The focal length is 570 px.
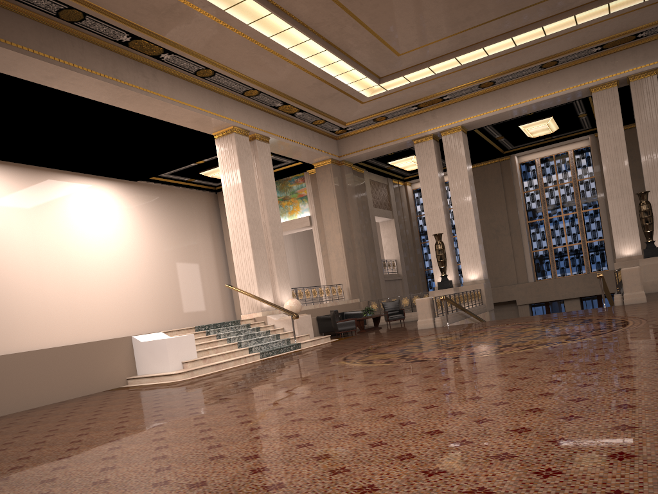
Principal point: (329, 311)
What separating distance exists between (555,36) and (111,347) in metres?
14.0

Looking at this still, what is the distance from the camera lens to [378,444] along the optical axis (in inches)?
146

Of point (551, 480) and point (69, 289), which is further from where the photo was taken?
point (69, 289)

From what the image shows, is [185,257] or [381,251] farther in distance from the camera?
[381,251]

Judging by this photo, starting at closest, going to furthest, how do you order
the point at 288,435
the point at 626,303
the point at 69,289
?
the point at 288,435, the point at 626,303, the point at 69,289

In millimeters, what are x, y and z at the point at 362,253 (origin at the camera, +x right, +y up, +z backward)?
(1279, 2275, -21876)

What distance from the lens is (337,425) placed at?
450 centimetres

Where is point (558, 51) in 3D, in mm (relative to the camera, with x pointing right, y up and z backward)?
(6679, 7599, -16505)

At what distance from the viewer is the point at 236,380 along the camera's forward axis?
9.09 meters

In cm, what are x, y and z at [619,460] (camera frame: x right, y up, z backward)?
(140, -71, -273)

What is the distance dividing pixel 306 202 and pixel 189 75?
8.74 metres

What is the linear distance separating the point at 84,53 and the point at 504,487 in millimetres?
12298

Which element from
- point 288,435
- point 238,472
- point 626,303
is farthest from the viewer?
point 626,303

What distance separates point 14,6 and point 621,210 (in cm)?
1629

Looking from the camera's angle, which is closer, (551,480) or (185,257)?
(551,480)

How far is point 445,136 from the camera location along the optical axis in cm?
1952

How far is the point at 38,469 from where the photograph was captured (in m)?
4.53

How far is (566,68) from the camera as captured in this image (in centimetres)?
1740

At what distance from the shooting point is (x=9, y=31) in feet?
33.4

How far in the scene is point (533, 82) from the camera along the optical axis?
17.9m

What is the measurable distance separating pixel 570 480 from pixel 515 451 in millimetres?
557

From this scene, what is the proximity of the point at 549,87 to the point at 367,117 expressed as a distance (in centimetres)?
589

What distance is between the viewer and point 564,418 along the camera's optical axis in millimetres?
3657
